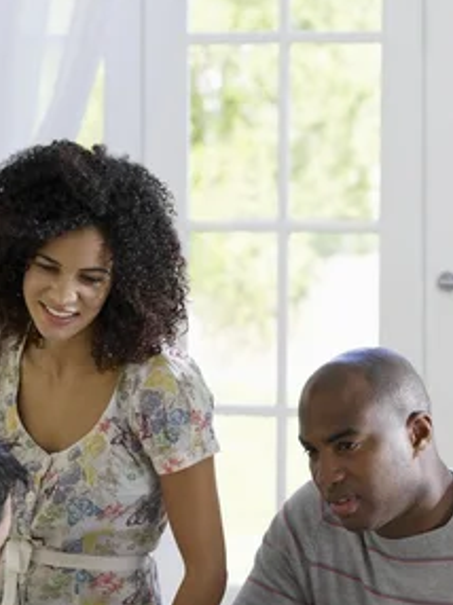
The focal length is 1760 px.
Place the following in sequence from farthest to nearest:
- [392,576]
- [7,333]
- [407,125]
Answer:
[407,125] > [7,333] > [392,576]

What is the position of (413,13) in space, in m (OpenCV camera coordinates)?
(0.40, -0.62, 3.86)

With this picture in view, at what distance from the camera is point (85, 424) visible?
2.59 m

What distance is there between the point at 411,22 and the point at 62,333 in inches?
61.6

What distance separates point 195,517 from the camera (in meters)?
2.54

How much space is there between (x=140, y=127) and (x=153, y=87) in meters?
0.09

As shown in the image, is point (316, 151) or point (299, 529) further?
point (316, 151)

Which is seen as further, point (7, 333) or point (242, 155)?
point (242, 155)

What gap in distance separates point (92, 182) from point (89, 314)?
201mm

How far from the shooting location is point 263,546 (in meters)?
2.41

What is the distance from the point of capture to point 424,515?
228 cm

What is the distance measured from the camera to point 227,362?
157 inches

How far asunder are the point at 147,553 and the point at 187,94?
159 centimetres

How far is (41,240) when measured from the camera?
103 inches

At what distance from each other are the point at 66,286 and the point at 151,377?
18cm

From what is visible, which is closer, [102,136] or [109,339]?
[109,339]

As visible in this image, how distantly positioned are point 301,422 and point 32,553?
0.52m

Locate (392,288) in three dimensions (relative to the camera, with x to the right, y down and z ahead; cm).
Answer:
(36, -3, 388)

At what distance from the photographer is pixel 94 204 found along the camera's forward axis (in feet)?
8.67

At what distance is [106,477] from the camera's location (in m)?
2.55

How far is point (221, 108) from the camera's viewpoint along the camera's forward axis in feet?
13.0

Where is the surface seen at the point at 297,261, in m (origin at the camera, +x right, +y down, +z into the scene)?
(0.16, -0.09, 3.95)

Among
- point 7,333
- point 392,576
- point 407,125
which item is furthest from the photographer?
point 407,125
